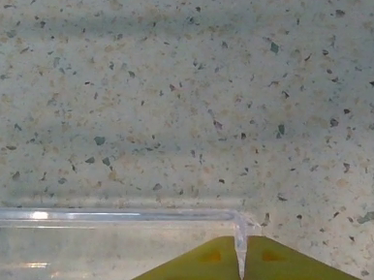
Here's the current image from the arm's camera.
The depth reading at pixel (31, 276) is 164mm.
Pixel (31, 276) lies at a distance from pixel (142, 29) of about 109mm.
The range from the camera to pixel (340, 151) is 139mm.
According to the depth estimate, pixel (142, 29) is 151mm from the camera.
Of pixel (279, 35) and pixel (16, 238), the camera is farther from pixel (16, 238).
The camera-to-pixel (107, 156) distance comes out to 157mm.
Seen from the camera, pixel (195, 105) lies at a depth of 149mm.
